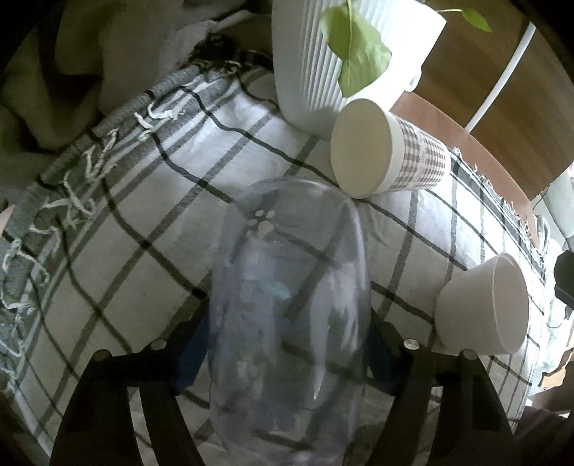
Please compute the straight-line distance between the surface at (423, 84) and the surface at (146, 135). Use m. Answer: 0.467 metres.
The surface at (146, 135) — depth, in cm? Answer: 15.6 centimetres.
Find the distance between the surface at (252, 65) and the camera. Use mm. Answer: 182 millimetres.
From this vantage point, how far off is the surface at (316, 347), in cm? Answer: 8.1 centimetres.
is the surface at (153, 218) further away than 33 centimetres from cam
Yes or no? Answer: No.
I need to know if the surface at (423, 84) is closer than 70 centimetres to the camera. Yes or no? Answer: Yes.
